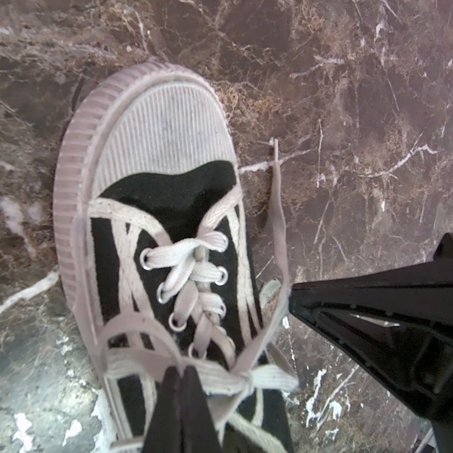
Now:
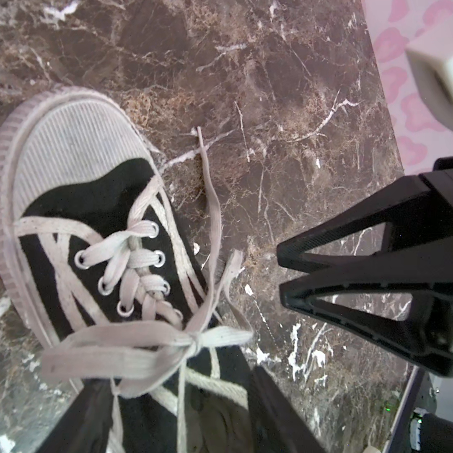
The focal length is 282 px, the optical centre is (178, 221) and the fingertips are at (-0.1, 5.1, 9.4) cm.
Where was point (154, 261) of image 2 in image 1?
[217, 278]
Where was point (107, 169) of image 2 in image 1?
[193, 165]
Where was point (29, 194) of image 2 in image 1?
[113, 174]
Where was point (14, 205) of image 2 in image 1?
[95, 182]
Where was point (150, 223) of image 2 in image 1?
[222, 235]
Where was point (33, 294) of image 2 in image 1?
[91, 283]
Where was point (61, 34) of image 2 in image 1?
[168, 3]
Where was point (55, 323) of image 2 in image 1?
[106, 320]
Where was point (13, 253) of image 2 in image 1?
[80, 233]
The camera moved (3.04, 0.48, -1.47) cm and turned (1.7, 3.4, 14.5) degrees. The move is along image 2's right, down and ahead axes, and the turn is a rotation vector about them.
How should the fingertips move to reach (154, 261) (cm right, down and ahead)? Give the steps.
Same point in image 1: (217, 278)
Lens distortion: small
Corrected for the turn = (217, 278) rotated by (-1.7, -3.4, -14.5) degrees = (214, 277)
Parallax in x = 214 − 154 = 60 px
Pixels from centre = 214 − 178 = 36 px
Depth = (focal length × move right − pixels from centre × move ahead) ÷ parallax = (282 × 3.04 − 36 × (-1.47)) ÷ 60 = (857.28 − (-52.92)) ÷ 60 = 910.2 ÷ 60 = 15.2 cm
Right of the camera ≈ -1.3 cm
Down from the camera ≈ 2.0 cm
From the fingertips = (right, down, depth) − fingertips = (-1.3, 2.0, 15.2) − (-0.1, 5.1, 9.4) = (-1.2, -3.1, 5.8) cm
Would the fingertips close on that exact spot? no
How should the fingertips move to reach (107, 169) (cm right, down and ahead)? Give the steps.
Same point in image 1: (193, 165)
Lens distortion: small
Corrected for the turn = (193, 165) rotated by (-1.7, -3.4, -14.5) degrees = (163, 174)
Parallax in x = 163 − 107 = 56 px
Pixels from centre = 163 − 178 = -15 px
Depth = (focal length × move right − pixels from centre × move ahead) ÷ parallax = (282 × 3.04 − (-15) × (-1.47)) ÷ 56 = (857.28 − 22.05) ÷ 56 = 835.23 ÷ 56 = 14.9 cm
Right of the camera ≈ -3.7 cm
Down from the camera ≈ -2.6 cm
From the fingertips = (right, down, depth) − fingertips = (-3.7, -2.6, 14.9) − (-0.1, 5.1, 9.4) = (-3.6, -7.7, 5.5) cm
Would the fingertips close on that exact spot? no
